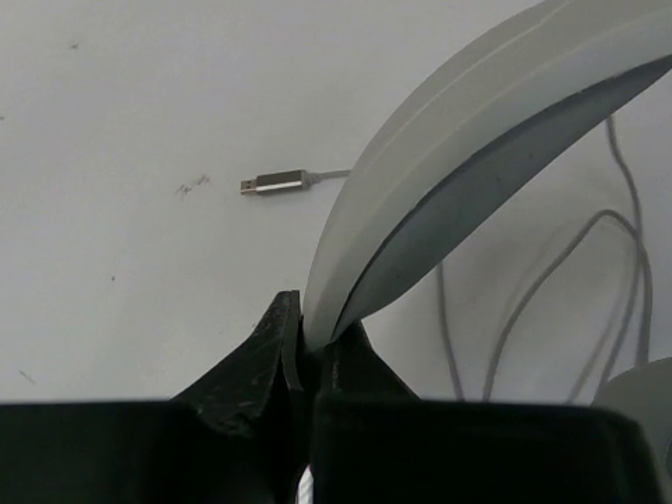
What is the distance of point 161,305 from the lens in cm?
38.1

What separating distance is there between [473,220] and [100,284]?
1.122 ft

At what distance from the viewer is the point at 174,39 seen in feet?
1.447

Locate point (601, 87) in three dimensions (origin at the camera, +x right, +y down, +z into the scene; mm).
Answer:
(42, -26, 86)

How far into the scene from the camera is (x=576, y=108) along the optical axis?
0.094 metres

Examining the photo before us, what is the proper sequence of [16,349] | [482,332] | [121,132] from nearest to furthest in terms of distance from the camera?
[482,332]
[16,349]
[121,132]

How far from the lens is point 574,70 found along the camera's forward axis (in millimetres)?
83

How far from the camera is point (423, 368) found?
0.355m

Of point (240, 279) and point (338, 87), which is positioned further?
point (338, 87)

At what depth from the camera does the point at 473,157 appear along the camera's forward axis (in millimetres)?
92

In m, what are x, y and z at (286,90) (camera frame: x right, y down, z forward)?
(-0.038, -0.123, 0.420)

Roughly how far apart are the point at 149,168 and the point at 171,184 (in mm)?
23

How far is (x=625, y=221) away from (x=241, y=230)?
265mm

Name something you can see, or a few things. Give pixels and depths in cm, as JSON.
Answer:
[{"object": "headband", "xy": [510, 94], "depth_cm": 8.6}, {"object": "plug", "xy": [275, 182], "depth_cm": 39.2}]

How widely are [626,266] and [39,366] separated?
403 mm

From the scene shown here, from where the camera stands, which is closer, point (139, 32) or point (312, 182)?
point (312, 182)

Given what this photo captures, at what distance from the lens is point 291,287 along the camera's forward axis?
0.377 meters

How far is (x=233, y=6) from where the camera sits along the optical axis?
44.5cm
